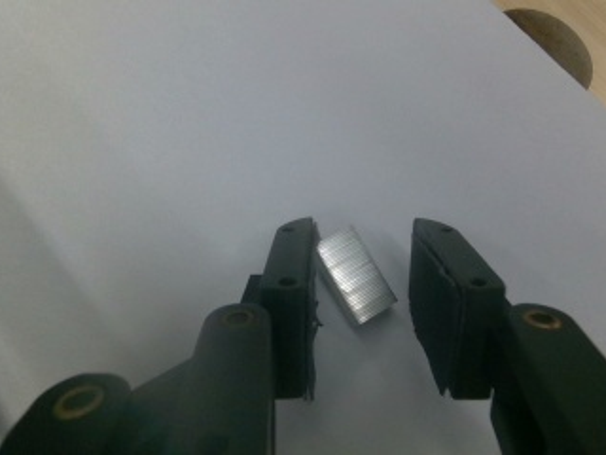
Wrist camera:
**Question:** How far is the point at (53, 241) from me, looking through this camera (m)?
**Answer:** I'd estimate 0.114 metres.

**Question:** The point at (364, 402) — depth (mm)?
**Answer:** The point at (364, 402) sits about 105 millimetres away.

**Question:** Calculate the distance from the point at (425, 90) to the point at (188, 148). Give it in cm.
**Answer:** It's about 7.8 centimetres.

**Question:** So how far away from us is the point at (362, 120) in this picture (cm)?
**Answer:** The depth is 12.8 centimetres.

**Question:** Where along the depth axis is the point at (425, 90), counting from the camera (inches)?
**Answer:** Close to 5.2 inches.

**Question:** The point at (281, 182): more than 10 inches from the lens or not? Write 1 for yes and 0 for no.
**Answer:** 0

